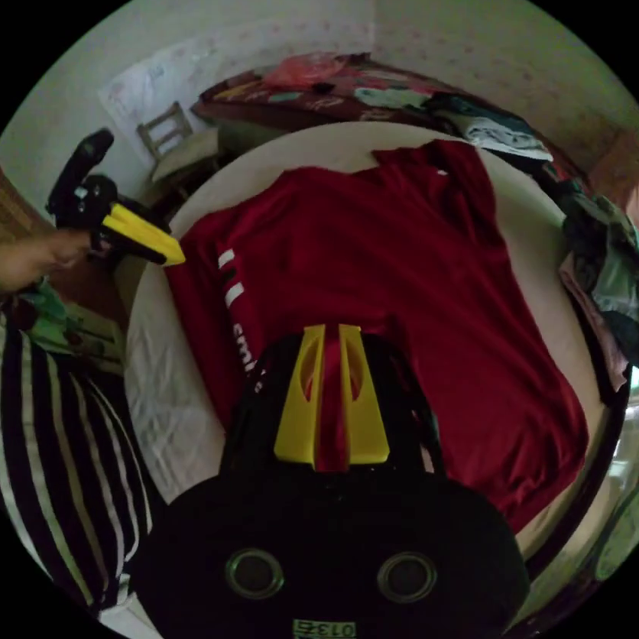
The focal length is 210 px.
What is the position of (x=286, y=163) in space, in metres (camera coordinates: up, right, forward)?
(0.278, -0.062, 0.327)

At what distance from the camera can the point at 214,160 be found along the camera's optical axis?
36.47 inches

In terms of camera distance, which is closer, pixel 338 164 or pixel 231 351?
pixel 231 351

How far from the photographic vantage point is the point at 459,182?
0.245 metres

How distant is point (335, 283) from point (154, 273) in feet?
0.910

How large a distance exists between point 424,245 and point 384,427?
0.240 metres

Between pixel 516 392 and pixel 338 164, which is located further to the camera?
pixel 338 164

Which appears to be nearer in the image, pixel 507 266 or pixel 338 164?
pixel 507 266

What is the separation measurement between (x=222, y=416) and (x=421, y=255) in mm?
284

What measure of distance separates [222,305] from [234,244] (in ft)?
0.280

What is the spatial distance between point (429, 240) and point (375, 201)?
0.090 meters

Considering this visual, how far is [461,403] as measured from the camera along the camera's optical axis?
0.180 metres

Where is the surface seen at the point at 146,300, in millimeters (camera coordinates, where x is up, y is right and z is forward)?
(31, -255, 258)

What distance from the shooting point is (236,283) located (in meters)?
0.231

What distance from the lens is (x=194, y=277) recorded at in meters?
0.244

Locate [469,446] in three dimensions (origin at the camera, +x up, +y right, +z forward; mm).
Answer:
(-131, 156, 165)

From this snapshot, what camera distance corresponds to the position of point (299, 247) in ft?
0.823

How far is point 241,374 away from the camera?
200 millimetres

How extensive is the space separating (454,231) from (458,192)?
75 millimetres

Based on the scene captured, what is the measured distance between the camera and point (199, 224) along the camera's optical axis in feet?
0.895

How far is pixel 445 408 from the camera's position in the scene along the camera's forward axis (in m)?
0.180
